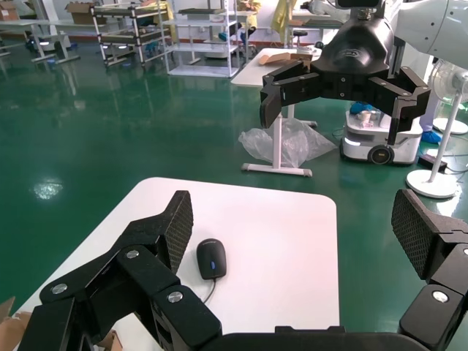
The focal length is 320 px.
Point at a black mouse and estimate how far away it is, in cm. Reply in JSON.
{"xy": [210, 258], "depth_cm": 63.1}
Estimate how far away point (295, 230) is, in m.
0.785
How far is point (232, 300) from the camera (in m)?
0.609
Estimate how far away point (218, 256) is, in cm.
63.7
